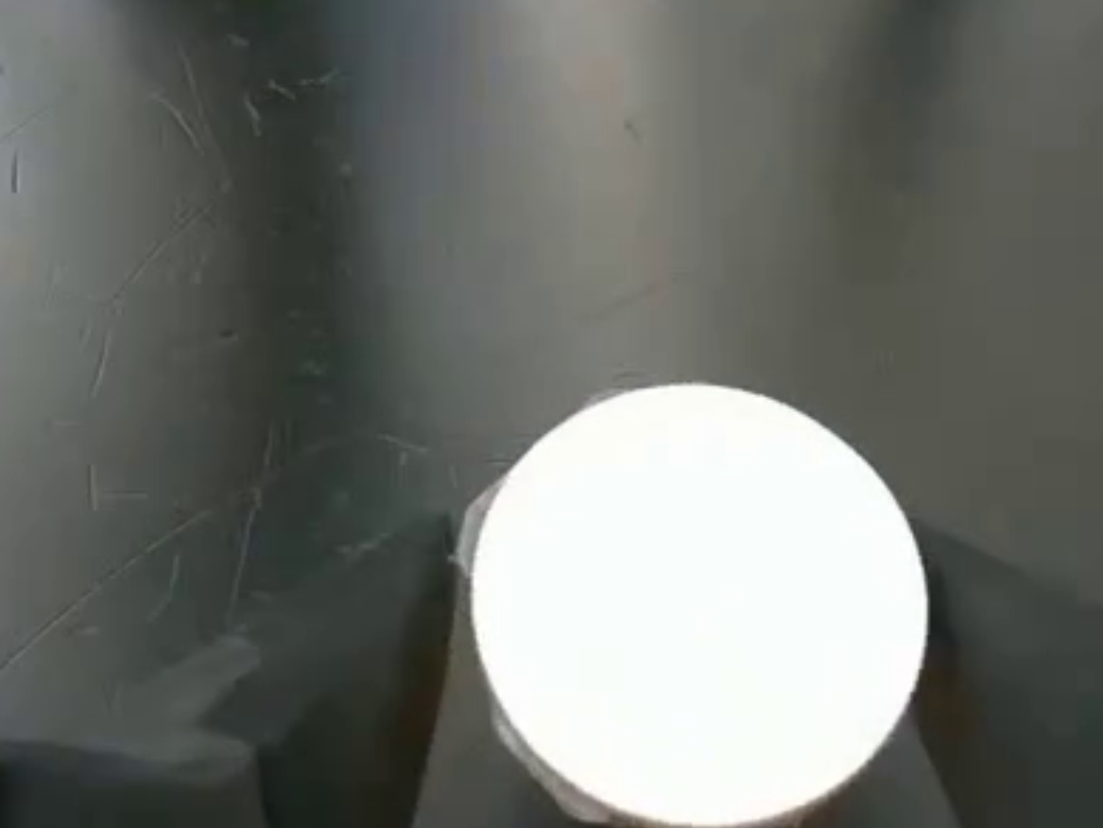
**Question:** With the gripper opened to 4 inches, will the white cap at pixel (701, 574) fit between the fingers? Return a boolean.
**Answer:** True

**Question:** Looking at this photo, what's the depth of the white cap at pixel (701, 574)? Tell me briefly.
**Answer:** It's 4 inches away.

